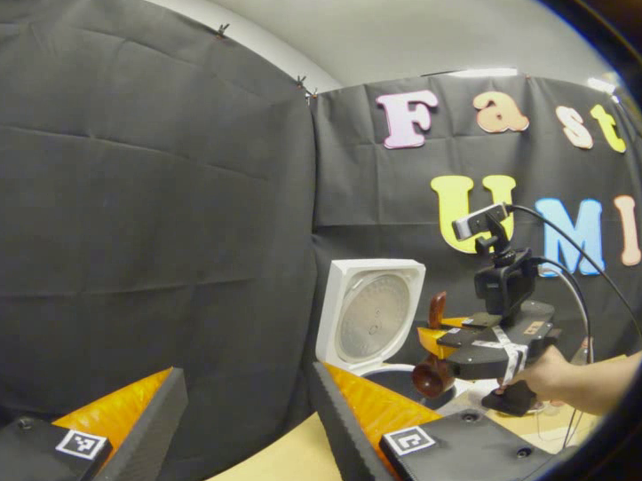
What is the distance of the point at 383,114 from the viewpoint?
1.248m

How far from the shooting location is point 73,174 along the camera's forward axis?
424 mm

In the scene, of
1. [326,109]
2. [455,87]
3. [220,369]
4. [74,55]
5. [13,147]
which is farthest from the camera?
[326,109]

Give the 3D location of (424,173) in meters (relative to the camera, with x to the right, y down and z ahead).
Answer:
(0.447, -0.311, 1.116)

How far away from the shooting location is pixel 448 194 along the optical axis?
1.044 meters

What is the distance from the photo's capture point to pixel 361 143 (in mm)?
1280

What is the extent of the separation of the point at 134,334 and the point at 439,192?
1.174 meters

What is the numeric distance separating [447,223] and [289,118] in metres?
0.875

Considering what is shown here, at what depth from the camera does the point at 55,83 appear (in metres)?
0.334

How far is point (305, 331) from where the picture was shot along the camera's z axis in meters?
1.204

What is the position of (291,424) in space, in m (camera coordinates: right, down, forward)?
(-0.072, 1.012, 1.111)

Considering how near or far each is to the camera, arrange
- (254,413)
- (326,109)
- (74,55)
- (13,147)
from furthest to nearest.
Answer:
(326,109) → (254,413) → (74,55) → (13,147)

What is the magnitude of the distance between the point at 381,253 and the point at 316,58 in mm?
2829

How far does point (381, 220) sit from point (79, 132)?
1.097 meters

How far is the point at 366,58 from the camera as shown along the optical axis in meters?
2.510

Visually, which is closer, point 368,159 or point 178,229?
point 178,229

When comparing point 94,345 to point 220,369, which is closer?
point 94,345

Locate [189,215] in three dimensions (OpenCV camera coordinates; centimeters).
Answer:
(-36.7, -8.4, 73.5)

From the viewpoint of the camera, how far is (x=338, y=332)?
52.4cm

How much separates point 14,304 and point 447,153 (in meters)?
1.498

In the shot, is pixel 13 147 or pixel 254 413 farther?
pixel 254 413

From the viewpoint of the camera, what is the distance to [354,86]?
1348 millimetres

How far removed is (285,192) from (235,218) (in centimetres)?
31.6
